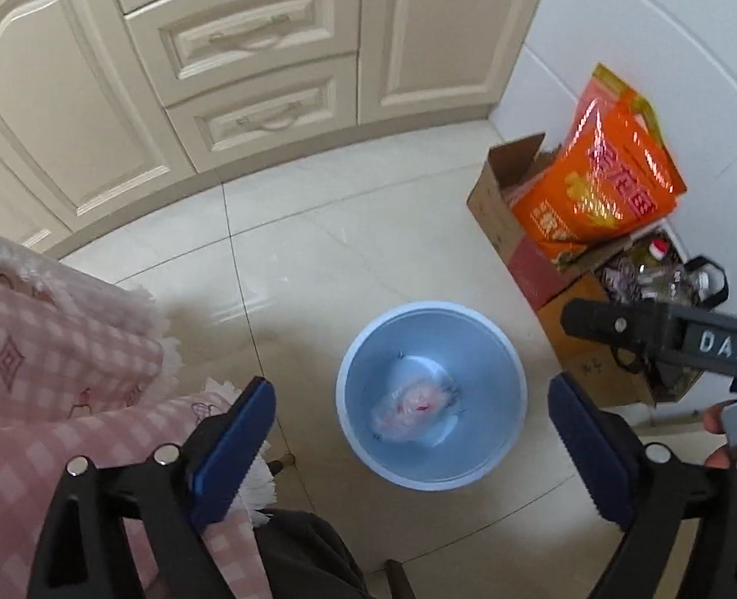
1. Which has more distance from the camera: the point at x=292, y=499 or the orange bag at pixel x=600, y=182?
As for the orange bag at pixel x=600, y=182 and the point at x=292, y=499, the farther away is the point at x=292, y=499.
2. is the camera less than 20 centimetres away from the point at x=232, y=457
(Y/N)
Y
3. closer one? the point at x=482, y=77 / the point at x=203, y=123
Looking at the point at x=482, y=77 and the point at x=203, y=123, the camera sits closer to the point at x=203, y=123.
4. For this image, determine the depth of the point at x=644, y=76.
The point at x=644, y=76 is at a depth of 40 centimetres.
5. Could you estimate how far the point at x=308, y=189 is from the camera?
The point at x=308, y=189 has a depth from the camera of 84 centimetres.
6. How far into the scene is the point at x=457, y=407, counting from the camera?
From the viewpoint of this photo, the point at x=457, y=407 is 63 centimetres away.
